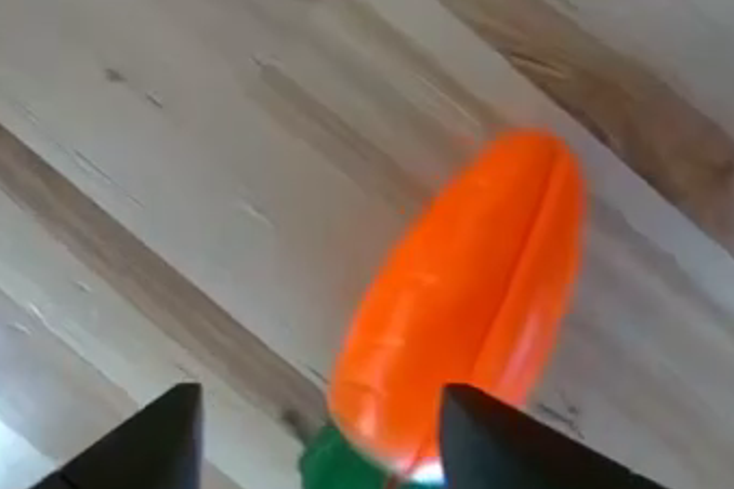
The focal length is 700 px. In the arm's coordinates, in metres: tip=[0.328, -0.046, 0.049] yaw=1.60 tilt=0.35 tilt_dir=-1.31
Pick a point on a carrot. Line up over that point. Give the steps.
Carrot: at (464, 325)
Where the gripper would land: (372, 344)
Offset right in the picture ≈ 0.016 m
Offset up in the picture ≈ 0.007 m
Picture right, in the arm's axes = (cos(yaw), sin(yaw)) = (cos(1.60), sin(1.60)) = (-0.029, 1.000)
Picture up, in the arm's axes = (-sin(yaw), cos(yaw)) = (-1.000, -0.029)
Move = offset right × picture right + offset up × picture up = 0.016 × (-0.029, 1.000) + 0.007 × (-1.000, -0.029) = (-0.007, 0.016) m
Target = tip + move = (0.328, -0.046) + (-0.007, 0.016) = (0.321, -0.030) m
Length of the move = √((-0.007)² + 0.016²) = 0.017 m
Lined up already (within 0.02 m)? 0.017 < 0.02, so yes
